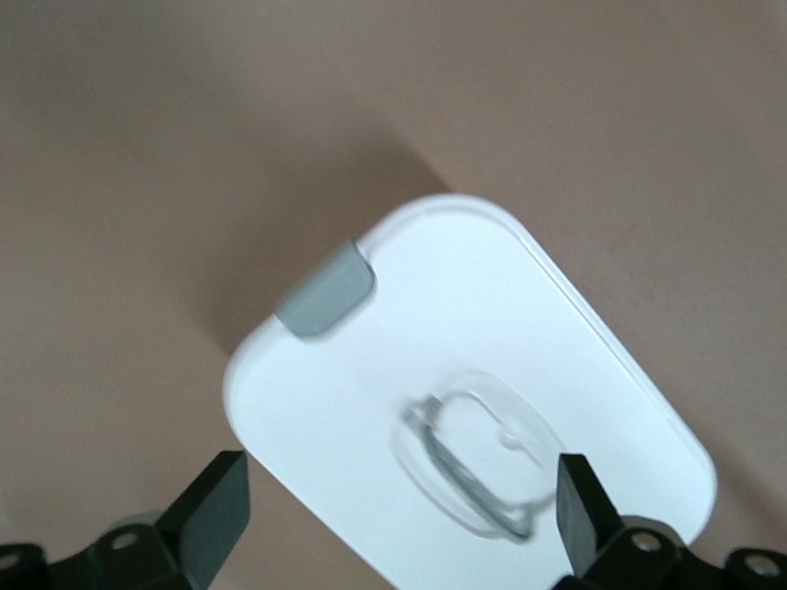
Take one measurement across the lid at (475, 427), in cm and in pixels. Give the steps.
True size ≈ 23.4 cm
Opposite edges: (343, 540), (601, 322)
Size in the image = sqrt((601 - 343)^2 + (540 - 322)^2) = 338 px
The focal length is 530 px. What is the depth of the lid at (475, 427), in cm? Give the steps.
Depth = focal length * true size / size in the image = 530 * 23.4 / 338 = 36.7 cm
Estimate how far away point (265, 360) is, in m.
0.33
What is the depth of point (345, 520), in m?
0.36
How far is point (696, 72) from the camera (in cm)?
44.7
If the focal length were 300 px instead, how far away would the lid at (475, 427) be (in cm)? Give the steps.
Depth = focal length * true size / size in the image = 300 * 23.4 / 338 = 20.8 cm
